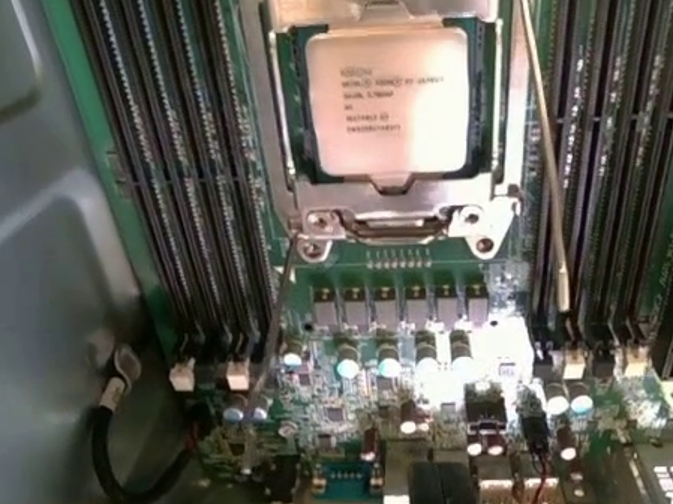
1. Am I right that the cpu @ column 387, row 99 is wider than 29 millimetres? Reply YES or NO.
YES
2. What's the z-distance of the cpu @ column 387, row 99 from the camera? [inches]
6.3 inches
